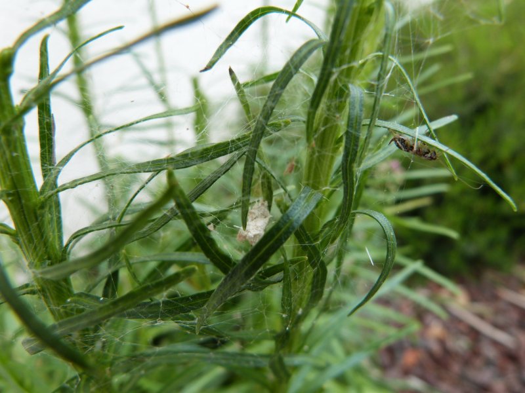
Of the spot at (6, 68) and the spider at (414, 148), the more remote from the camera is the spider at (414, 148).
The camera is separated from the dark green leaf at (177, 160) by 109 mm.
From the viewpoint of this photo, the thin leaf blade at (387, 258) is 112 mm away.
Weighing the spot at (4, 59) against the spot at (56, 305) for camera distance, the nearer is the spot at (4, 59).
